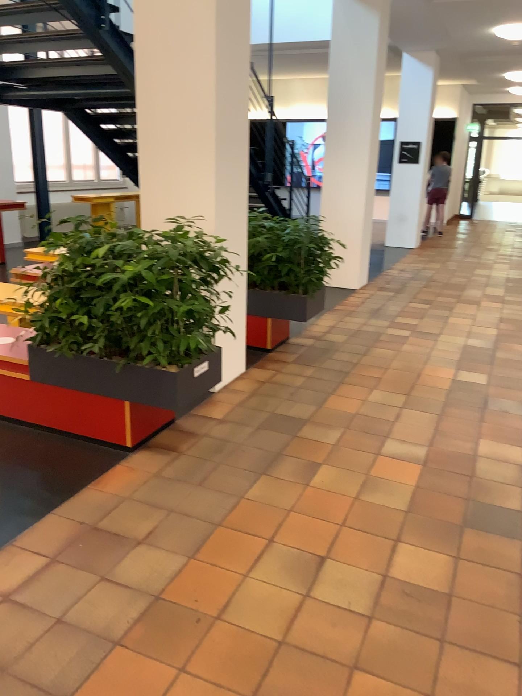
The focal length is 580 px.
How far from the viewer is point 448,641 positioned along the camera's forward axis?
2.01 m

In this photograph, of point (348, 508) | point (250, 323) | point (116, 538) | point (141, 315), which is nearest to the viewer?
point (116, 538)

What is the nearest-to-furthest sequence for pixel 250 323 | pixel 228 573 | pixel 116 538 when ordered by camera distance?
pixel 228 573, pixel 116 538, pixel 250 323

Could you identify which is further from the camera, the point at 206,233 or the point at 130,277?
the point at 206,233

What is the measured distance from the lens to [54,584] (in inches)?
87.0

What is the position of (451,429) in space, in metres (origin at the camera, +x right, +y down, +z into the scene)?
(1.20, 0.56, 3.63)

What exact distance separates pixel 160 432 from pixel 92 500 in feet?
2.45

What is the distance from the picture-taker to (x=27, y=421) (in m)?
3.51

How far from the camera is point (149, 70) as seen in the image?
367 centimetres

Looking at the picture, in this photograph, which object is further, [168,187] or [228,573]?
[168,187]

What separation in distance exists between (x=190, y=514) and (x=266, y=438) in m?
0.88

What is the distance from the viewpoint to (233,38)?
368 cm

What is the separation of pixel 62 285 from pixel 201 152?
1.23m

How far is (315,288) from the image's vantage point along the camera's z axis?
4.84 meters

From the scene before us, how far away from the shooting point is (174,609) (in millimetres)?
2113

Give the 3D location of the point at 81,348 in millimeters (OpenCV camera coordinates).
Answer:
(-967, 41, 3141)

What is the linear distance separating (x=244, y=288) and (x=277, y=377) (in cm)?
72

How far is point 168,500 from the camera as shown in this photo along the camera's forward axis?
2783 mm

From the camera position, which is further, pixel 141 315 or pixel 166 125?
pixel 166 125

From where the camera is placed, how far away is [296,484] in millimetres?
2965

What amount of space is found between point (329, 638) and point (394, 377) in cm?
266

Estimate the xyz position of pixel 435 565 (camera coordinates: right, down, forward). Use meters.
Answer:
(0.72, 0.93, 2.39)

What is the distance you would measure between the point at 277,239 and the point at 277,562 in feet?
9.72
